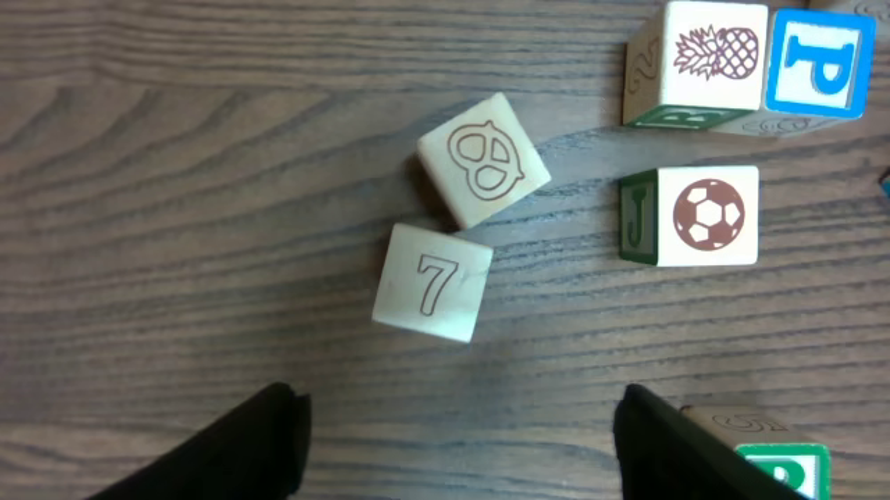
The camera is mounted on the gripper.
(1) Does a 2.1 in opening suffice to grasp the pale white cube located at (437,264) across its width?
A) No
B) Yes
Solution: B
